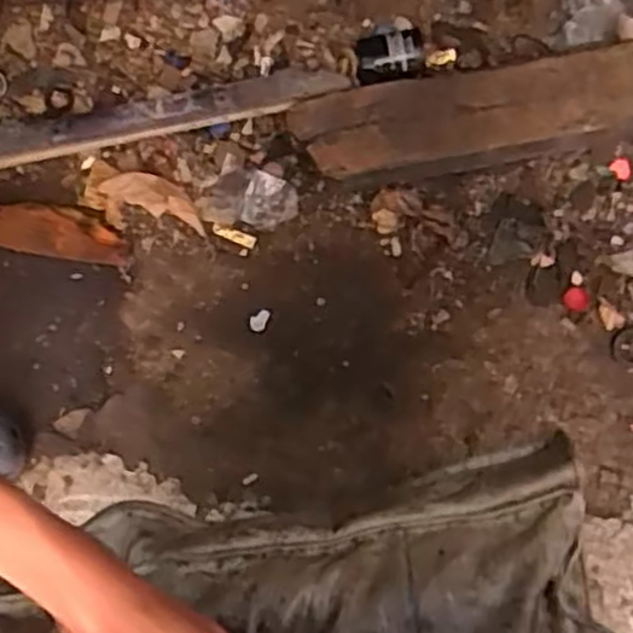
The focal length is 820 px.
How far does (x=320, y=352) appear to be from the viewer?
1079 mm

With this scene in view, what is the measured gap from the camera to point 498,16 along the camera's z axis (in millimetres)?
1096

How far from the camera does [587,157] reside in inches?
43.97

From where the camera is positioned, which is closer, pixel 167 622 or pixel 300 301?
pixel 167 622

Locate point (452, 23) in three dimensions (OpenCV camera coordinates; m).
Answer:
(0.185, -0.401, 1.110)

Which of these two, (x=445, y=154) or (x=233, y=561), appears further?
(x=445, y=154)

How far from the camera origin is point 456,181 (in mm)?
1109

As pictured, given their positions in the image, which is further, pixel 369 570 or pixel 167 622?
pixel 369 570

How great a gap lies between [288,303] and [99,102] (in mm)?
368

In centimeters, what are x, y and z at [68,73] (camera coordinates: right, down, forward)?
(-33.3, -32.6, 106.5)

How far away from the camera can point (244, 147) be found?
110.9 centimetres

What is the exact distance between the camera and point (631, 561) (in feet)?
3.498

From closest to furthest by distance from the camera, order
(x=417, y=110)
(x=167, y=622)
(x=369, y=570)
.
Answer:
(x=167, y=622), (x=369, y=570), (x=417, y=110)

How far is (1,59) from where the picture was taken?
1065 mm

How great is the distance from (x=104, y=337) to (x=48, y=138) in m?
0.269

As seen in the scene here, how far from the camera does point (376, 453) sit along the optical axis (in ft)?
3.491

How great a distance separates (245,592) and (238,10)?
0.822 m

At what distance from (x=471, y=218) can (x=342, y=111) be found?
23.0 cm

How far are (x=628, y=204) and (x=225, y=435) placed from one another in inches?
24.16

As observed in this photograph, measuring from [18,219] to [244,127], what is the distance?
325 millimetres

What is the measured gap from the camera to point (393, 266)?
43.49 inches

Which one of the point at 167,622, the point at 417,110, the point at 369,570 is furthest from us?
the point at 417,110

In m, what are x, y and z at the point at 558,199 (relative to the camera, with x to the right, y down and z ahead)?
(0.322, -0.157, 1.106)
